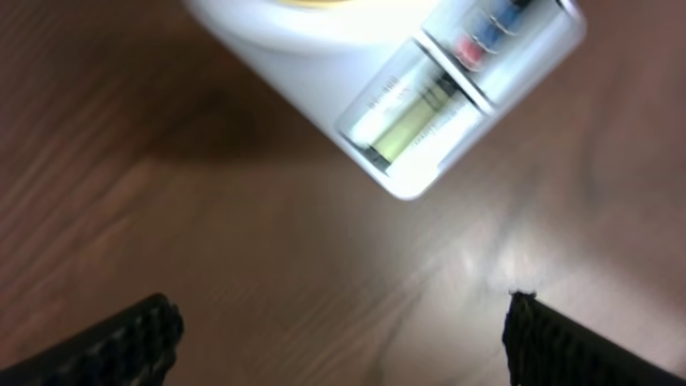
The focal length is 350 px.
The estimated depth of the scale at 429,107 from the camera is 0.204 meters.
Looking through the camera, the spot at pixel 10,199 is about 0.224 meters away.
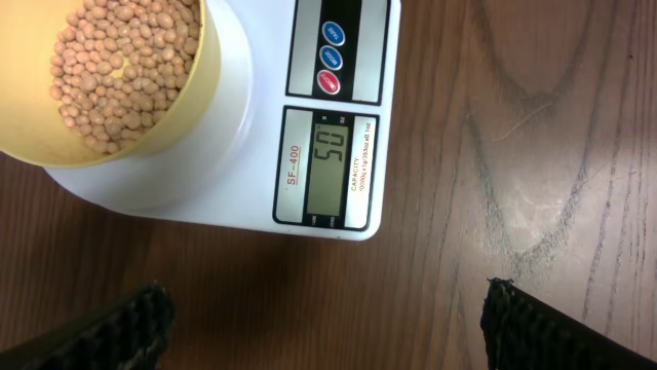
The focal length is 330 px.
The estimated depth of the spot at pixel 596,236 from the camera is 0.193 meters.
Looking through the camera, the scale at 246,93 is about 0.189 meters away.
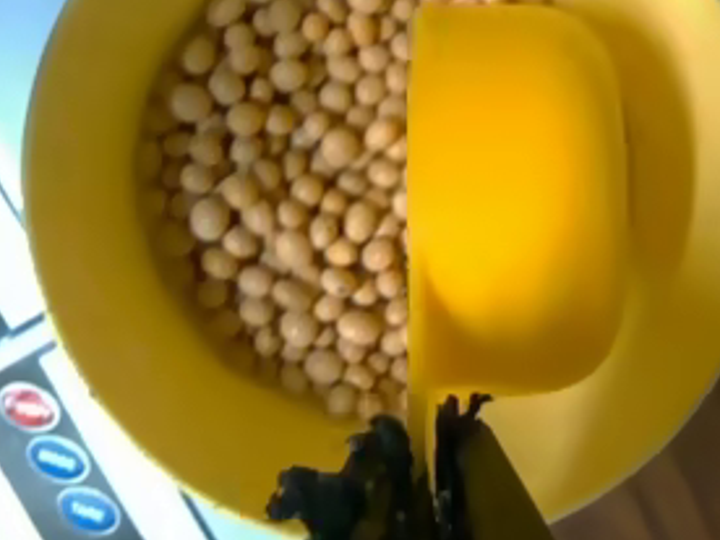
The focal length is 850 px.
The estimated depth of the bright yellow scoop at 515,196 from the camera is 0.120 meters.
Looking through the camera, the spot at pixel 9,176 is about 0.197 meters away.
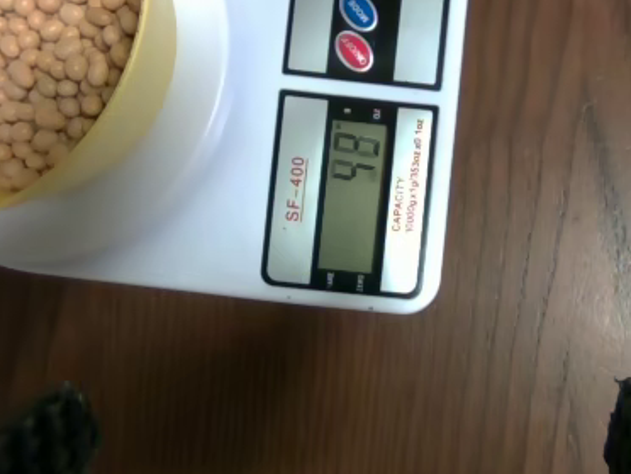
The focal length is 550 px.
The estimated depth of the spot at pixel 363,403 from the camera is 0.207 meters.
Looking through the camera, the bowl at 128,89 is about 0.149 meters away.
